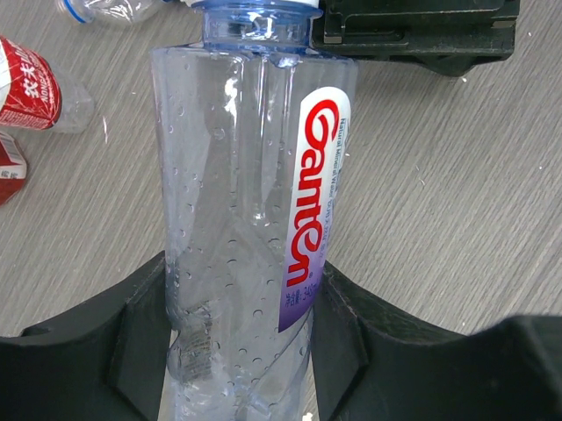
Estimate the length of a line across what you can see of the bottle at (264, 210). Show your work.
Actual size ≈ 4.4 cm
Opposite edges: (165, 210), (332, 210)
Size in the image = 332 − 165 = 167 px
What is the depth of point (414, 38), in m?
0.197
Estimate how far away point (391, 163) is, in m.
0.275
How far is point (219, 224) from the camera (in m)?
0.094
